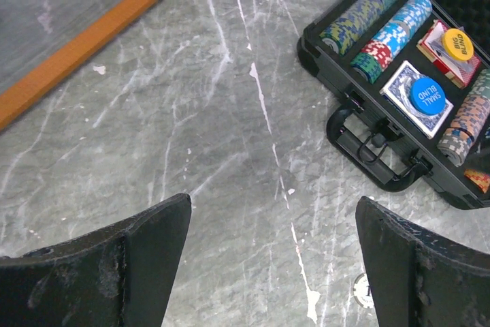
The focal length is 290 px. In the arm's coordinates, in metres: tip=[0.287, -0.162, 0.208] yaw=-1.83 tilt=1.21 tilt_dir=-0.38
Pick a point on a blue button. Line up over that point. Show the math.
Blue button: pixel (427, 93)
Spot straight below the gripper: (224, 231)
Gap right in the image ~ 0.227 m
Gap up in the image ~ 0.169 m
Image right, in the arm's axes = (cos(yaw), sin(yaw)) = (cos(-1.83), sin(-1.83)) = (-0.256, -0.967)
Image up, in the arm's axes = (-sin(yaw), cos(yaw)) = (0.967, -0.256)
Move = gap right * image right + gap up * image up = 0.227 * (-0.256, -0.967) + 0.169 * (0.967, -0.256) = (0.105, -0.263) m
New position = tip + move = (0.287, -0.162) + (0.105, -0.263) = (0.392, -0.425) m
Length of the move = sqrt(0.105**2 + (-0.263)**2) = 0.283 m
Lined up already (within 0.02 m)? 0.283 >= 0.02, so no
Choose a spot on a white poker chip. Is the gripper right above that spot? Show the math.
White poker chip: pixel (361, 289)
Spot straight below the gripper: (224, 231)
Gap right in the image ~ 0.170 m
Gap up in the image ~ -0.063 m
Image right, in the arm's axes = (cos(yaw), sin(yaw)) = (cos(-1.83), sin(-1.83)) = (-0.256, -0.967)
Image up, in the arm's axes = (-sin(yaw), cos(yaw)) = (0.967, -0.256)
Move = gap right * image right + gap up * image up = 0.170 * (-0.256, -0.967) + (-0.063) * (0.967, -0.256) = (-0.104, -0.148) m
New position = tip + move = (0.287, -0.162) + (-0.104, -0.148) = (0.183, -0.310) m
Length of the move = sqrt((-0.104)**2 + (-0.148)**2) = 0.181 m
Lined up (within 0.02 m)? 0.181 >= 0.02, so no
